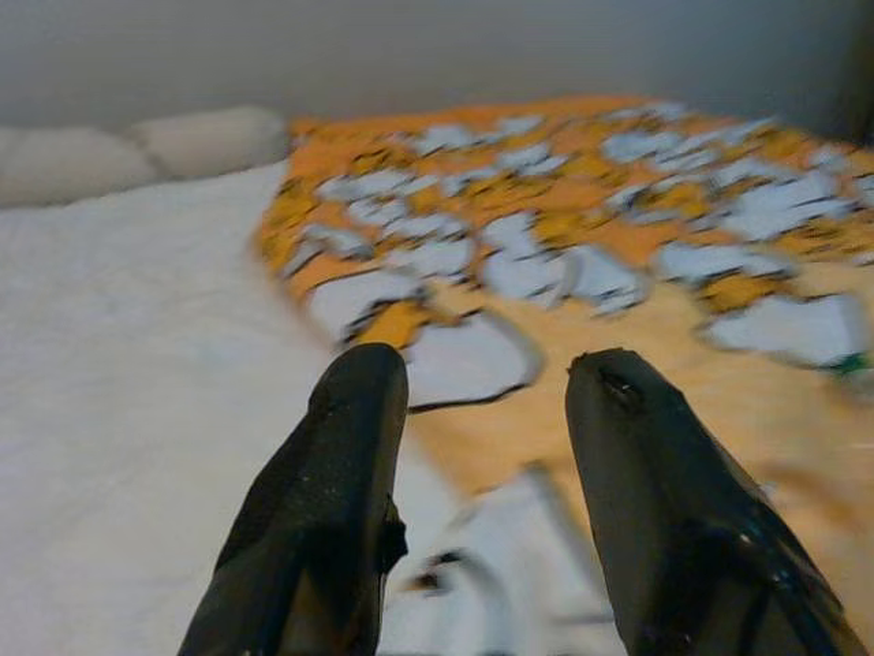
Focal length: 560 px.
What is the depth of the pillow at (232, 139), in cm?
102.4
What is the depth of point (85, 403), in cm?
48.6
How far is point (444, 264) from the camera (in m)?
0.621
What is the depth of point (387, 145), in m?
1.016
